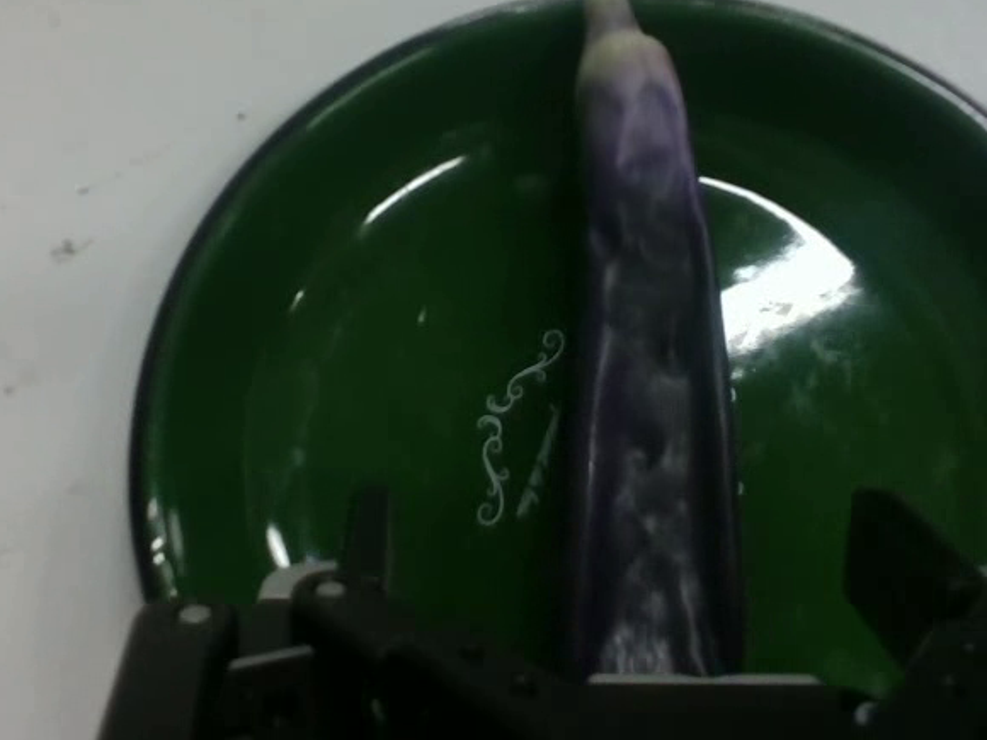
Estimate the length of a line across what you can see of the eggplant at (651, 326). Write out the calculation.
Physical span ≈ 3.2 cm
Endpoints: (581, 326), (722, 326)
Apparent span = 722 - 581 = 141 px
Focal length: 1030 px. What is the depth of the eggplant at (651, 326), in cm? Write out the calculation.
Distance from the camera = focal length · physical span / apparent span = 1030 · 3.2 / 141 = 23.4 cm
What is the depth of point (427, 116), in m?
0.283
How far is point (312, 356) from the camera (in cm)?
27.6
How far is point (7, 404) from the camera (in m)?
0.285
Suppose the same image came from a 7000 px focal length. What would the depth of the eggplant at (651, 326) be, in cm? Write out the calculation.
Distance from the camera = focal length · physical span / apparent span = 7000 · 3.2 / 141 = 158.9 cm
